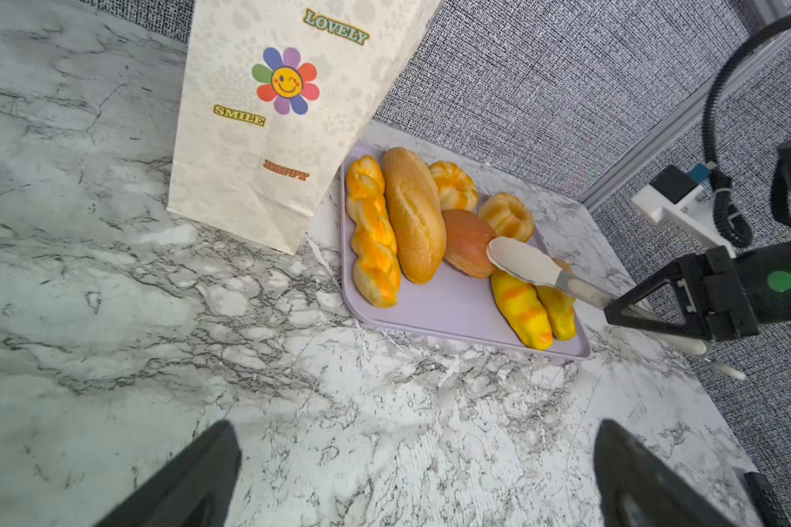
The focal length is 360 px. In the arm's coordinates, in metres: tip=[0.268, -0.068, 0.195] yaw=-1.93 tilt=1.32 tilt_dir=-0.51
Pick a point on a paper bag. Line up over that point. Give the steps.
Paper bag: at (293, 69)
Where the gripper would land: below the picture
Error right in the picture ~ -0.070 m
Error up in the picture ~ 0.202 m
Picture right, in the arm's axes = (cos(yaw), sin(yaw)) = (cos(-1.93), sin(-1.93)) = (-0.352, -0.936)
Picture up, in the arm's axes = (-sin(yaw), cos(yaw)) = (0.936, -0.352)
Move = error right * picture right + error up * picture up = -0.070 * (-0.352, -0.936) + 0.202 * (0.936, -0.352) = (0.214, -0.006) m
Goal = tip + move = (0.268, -0.068) + (0.214, -0.006) = (0.482, -0.074) m
Distance to move = sqrt(0.214**2 + (-0.006)**2) = 0.214 m
Lined up before moving (within 0.02 m)? 0.214 >= 0.02, so no
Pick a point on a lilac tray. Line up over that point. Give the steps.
Lilac tray: at (444, 311)
Where the gripper would land: below the picture
Error right in the picture ~ 0.162 m
Error up in the picture ~ 0.211 m
Picture right, in the arm's axes = (cos(yaw), sin(yaw)) = (cos(-1.93), sin(-1.93)) = (-0.352, -0.936)
Picture up, in the arm's axes = (-sin(yaw), cos(yaw)) = (0.936, -0.352)
Move = error right * picture right + error up * picture up = 0.162 * (-0.352, -0.936) + 0.211 * (0.936, -0.352) = (0.140, -0.226) m
Goal = tip + move = (0.268, -0.068) + (0.140, -0.226) = (0.408, -0.294) m
Distance to move = sqrt(0.140**2 + (-0.226)**2) = 0.266 m
Lined up before moving (within 0.02 m)? 0.266 >= 0.02, so no
